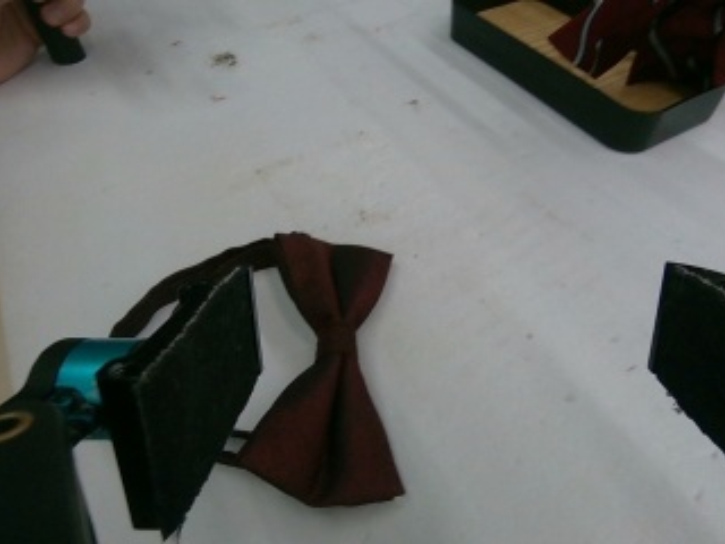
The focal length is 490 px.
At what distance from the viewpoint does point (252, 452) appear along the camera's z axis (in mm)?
159

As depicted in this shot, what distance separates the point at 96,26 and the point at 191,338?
46.3 centimetres

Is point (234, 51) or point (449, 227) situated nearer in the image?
point (449, 227)

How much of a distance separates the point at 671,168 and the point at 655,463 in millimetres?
187

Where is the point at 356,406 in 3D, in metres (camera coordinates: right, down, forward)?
(-0.002, 0.050, 0.184)

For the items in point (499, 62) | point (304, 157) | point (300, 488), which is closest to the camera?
point (300, 488)

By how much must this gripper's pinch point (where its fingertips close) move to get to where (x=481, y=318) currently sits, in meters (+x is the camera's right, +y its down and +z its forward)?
(0.037, 0.015, 0.111)

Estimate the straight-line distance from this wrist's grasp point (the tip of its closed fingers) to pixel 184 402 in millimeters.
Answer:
59

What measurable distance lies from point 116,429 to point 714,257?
0.896 ft

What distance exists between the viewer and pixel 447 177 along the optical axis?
285 millimetres

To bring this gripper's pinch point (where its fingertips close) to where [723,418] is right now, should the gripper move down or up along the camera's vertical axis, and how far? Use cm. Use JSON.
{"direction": "down", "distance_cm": 1.8}

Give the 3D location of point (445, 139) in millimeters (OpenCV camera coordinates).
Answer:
(53, -84, 310)

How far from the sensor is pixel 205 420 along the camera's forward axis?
0.080m

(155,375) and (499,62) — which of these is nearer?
(155,375)

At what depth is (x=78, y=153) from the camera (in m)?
0.319

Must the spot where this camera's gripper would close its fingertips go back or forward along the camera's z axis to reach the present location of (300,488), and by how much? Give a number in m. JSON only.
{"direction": "forward", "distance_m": 0.049}

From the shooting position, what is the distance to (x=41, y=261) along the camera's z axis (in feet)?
0.858

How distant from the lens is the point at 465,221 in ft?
0.861

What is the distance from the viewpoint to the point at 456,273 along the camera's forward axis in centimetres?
23.9

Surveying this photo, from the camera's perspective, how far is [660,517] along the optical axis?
0.164 m

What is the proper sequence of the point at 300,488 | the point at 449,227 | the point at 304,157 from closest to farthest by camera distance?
1. the point at 300,488
2. the point at 449,227
3. the point at 304,157

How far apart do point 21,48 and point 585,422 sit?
1.464 feet

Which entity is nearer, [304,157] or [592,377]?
[592,377]

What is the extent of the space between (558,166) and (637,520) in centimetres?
19.5

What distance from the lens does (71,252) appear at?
0.264 meters

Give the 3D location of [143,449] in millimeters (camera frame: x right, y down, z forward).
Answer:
(-28, 23, 66)

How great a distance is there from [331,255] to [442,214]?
6.9 centimetres
